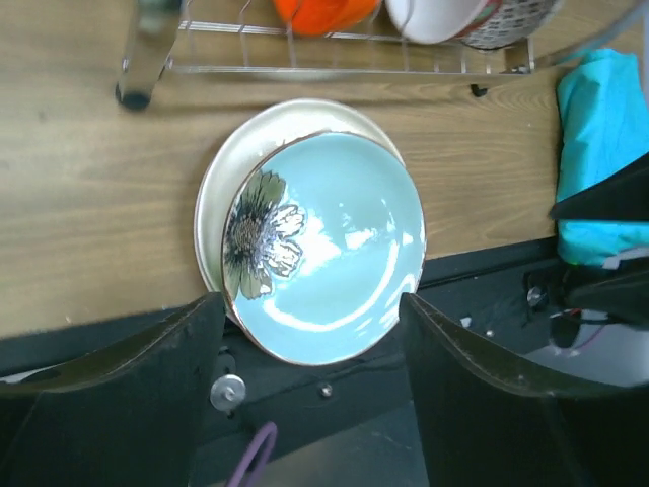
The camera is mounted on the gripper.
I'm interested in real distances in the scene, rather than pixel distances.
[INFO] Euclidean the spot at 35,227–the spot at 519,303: 54 cm.
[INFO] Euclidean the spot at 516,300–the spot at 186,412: 52 cm.
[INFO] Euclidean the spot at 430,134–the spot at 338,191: 16 cm.
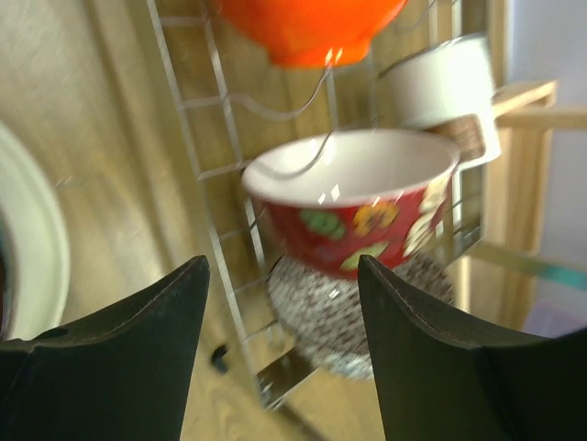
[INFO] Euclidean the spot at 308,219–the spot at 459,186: 27 cm.
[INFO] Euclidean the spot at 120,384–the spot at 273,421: 31 cm.
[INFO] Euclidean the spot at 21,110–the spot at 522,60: 56 cm.
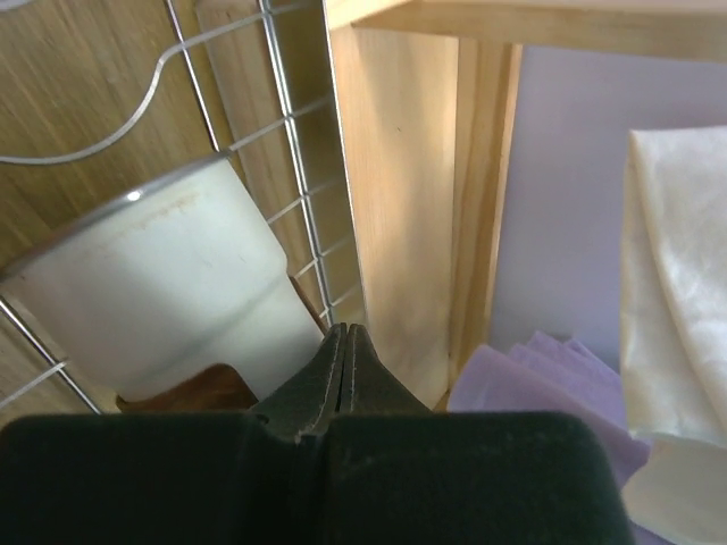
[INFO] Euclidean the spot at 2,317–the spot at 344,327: 14 cm.
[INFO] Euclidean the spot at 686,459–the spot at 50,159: 30 cm.
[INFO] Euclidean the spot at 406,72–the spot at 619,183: 20 cm.
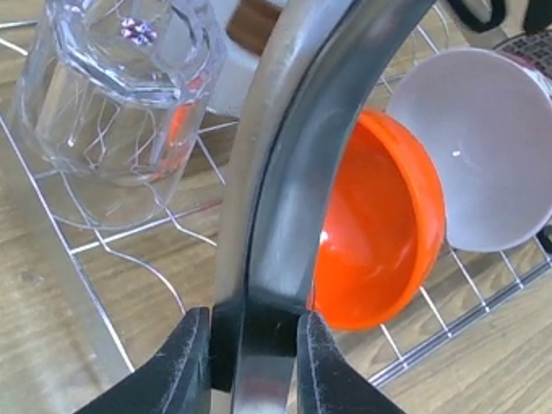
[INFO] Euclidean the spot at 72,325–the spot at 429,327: 23 cm.
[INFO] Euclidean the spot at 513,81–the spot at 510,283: 19 cm.
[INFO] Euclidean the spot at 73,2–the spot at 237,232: 18 cm.
